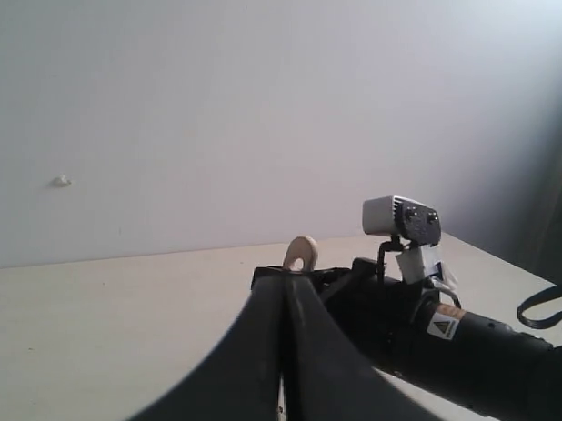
Looking at this photo, what's the depth of the plain wall located at (265, 101)? Report lengths in cm. Digits only.
=> 71.6
Depth ordering question: the point at (346, 211) in front of the point at (434, 327) relative to the camera?
=> No
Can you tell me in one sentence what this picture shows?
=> A black robotic arm or similar device with a boxy grey and black unit on top reaches over a pale, mostly bare surface in front of a plain wall.
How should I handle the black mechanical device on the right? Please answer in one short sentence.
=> Make sure it isn't moving or powered before touching it, and keep your fingers away from its joints.
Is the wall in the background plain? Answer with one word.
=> Yes
Camera-to-point at (504, 56) range? Report lengths in cm. Digits only.
=> 93.1
How far from the camera would you say the point at (137, 114) is? Report lengths in cm. Digits only.
=> 62.4
